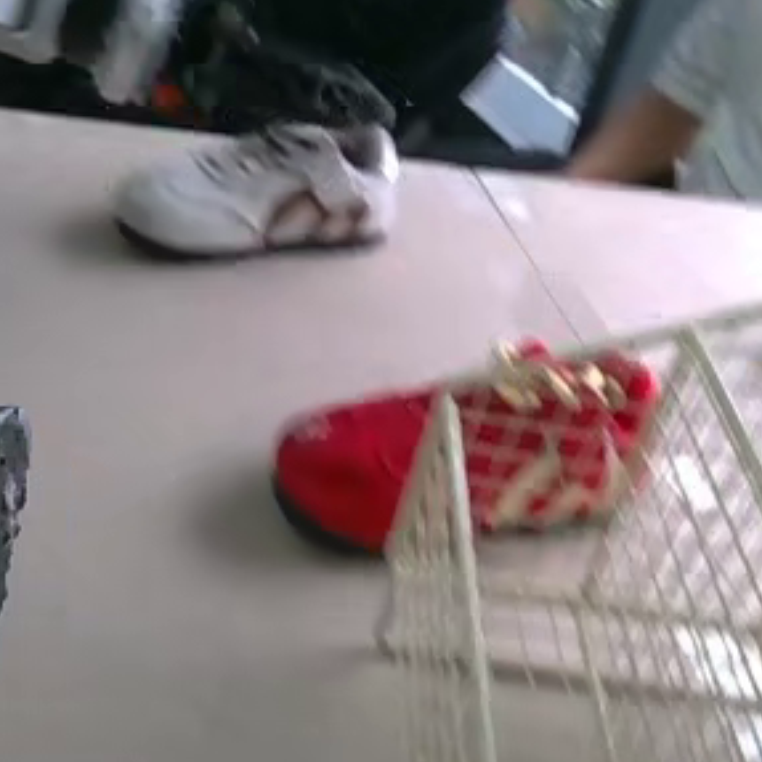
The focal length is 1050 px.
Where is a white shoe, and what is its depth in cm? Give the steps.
Location: (282, 187)
Endpoints: (117, 201), (397, 180)
Size in the image = √((397 − 117)² + (201 − 180)²) = 281 px
Real size ≈ 15.3 cm
Distance = focal length × real size ÷ size in the image = 1050 × 15.3 ÷ 281 = 57.2 cm
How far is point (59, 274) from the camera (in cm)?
50.6
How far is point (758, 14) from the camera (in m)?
1.00
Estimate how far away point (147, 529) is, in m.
0.38
